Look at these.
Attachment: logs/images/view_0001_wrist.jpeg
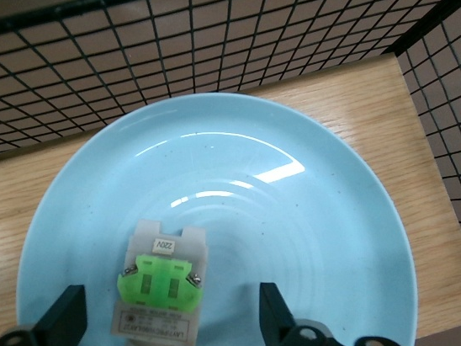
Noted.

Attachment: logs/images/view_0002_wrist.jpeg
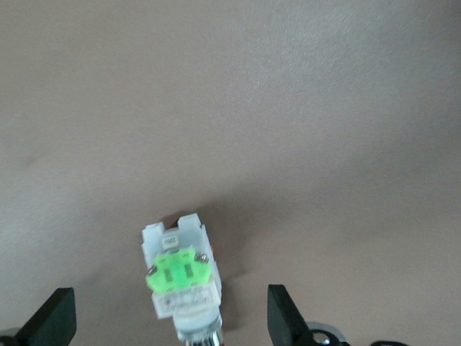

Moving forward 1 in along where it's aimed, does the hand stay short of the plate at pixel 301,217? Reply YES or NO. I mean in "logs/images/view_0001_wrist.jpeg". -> NO.
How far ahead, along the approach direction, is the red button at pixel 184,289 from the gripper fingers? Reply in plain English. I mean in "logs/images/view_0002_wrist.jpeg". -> I'd say 0.5 in.
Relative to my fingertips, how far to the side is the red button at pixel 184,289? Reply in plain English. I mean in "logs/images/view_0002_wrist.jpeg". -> Best guess: 0.2 in right.
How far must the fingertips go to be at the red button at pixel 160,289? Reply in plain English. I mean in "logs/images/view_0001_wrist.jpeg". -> My estimate: 1.0 in.
